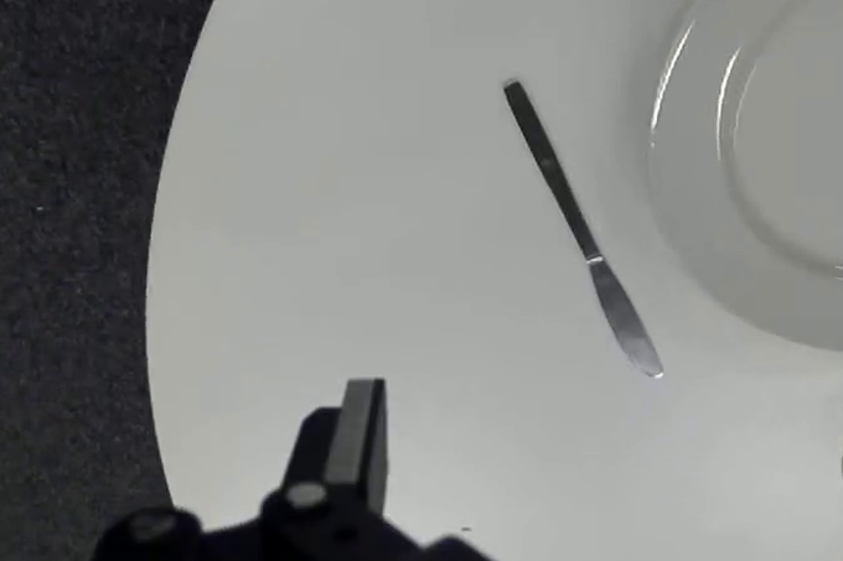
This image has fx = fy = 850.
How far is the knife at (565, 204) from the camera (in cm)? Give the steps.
True size: about 19.9 cm
Opposite edges: (505, 84), (652, 377)
Size in the image = sqrt((652 - 505)^2 + (377 - 84)^2) = 328 px
Depth = focal length * true size / size in the image = 850 * 19.9 / 328 = 51.6 cm
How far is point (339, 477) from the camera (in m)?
0.120
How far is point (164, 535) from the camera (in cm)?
10.6
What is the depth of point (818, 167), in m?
0.448
